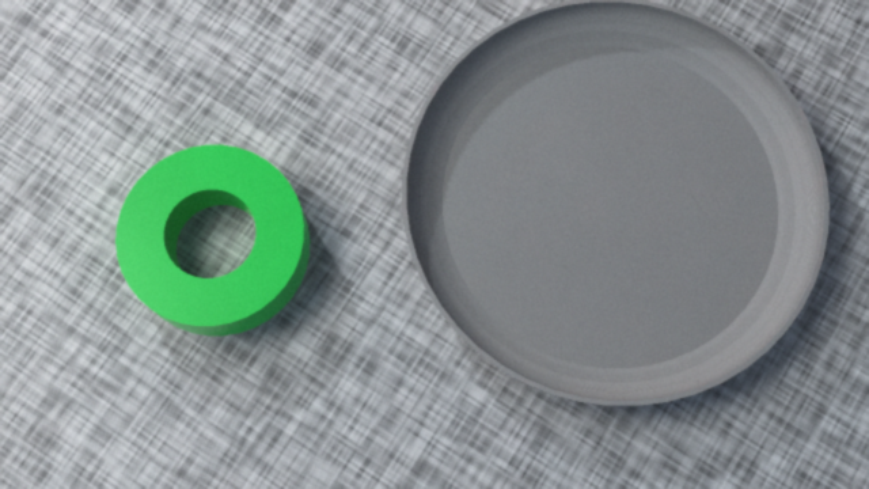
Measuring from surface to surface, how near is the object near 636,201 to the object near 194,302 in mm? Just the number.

34

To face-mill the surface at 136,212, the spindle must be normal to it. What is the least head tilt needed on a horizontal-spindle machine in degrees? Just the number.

90

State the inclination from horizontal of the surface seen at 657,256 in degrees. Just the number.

0

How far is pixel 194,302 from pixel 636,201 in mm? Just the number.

160

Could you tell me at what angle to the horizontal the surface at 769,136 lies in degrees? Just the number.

25

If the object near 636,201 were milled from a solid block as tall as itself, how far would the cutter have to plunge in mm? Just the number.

12

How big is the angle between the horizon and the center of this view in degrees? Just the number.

75

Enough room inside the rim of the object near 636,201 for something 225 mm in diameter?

No

